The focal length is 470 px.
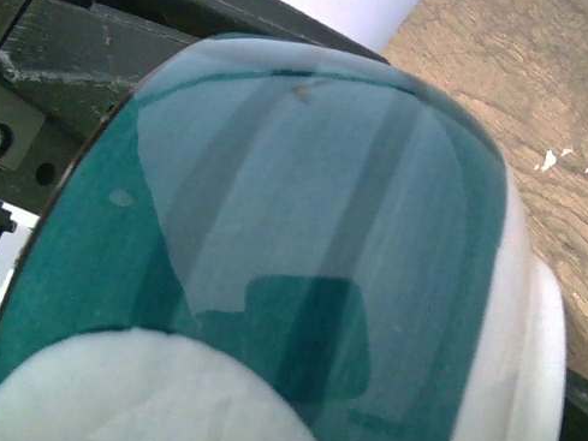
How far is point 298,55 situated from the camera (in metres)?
0.066

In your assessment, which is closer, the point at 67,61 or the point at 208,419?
the point at 208,419

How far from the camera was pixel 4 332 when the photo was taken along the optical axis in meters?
0.047

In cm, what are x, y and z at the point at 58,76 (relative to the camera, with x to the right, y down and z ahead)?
(-4.9, -3.0, 9.5)

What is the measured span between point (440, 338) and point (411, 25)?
615 millimetres

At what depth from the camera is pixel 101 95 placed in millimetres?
98

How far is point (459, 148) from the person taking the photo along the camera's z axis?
0.197ft

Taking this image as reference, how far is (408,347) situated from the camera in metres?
0.046

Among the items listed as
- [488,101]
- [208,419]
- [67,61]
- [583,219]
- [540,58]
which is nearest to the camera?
[208,419]

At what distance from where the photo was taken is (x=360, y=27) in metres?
0.677

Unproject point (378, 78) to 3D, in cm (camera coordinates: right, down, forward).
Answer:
(1.2, -2.0, 6.4)

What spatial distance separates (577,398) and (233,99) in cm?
6.4

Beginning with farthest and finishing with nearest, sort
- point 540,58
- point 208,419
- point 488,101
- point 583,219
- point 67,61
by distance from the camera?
point 488,101 → point 540,58 → point 583,219 → point 67,61 → point 208,419

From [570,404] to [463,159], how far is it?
4.0cm

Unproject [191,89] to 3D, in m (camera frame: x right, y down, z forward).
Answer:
(-0.013, -0.017, 0.059)

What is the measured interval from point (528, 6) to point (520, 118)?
0.121 m

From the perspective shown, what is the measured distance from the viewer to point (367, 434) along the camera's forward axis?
4.4 centimetres

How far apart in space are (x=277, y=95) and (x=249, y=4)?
0.051 metres

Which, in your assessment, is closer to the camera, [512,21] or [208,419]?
[208,419]

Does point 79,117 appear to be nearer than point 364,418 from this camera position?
No

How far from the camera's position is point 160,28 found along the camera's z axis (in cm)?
9.8

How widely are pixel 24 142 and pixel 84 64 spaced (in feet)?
0.093

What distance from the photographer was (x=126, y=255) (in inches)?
1.93
